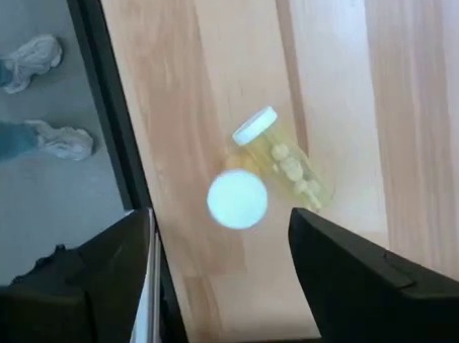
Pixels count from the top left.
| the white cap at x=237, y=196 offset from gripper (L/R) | right by 1 cm |
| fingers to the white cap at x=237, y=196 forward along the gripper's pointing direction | 3 cm |
